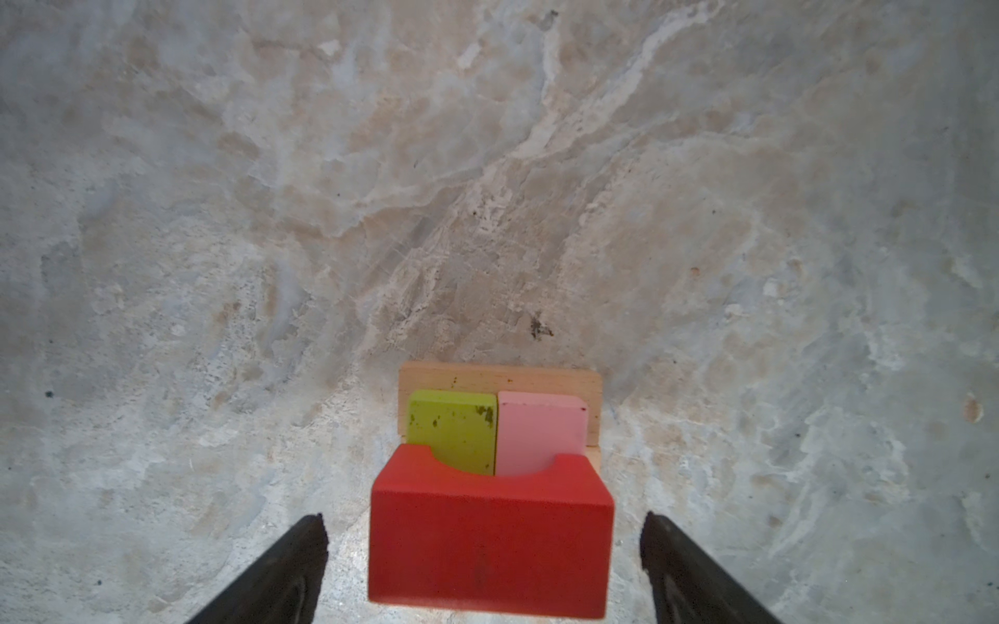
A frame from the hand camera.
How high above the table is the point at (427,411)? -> Approx. 1.2 in
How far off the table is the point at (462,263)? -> Approx. 0.0 in
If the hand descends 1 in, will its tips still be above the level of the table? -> Yes
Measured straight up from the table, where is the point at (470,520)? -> Approx. 2.3 in
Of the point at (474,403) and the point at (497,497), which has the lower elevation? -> The point at (474,403)
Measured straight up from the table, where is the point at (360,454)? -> Approx. 0.0 in
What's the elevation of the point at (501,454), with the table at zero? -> Approx. 1.2 in
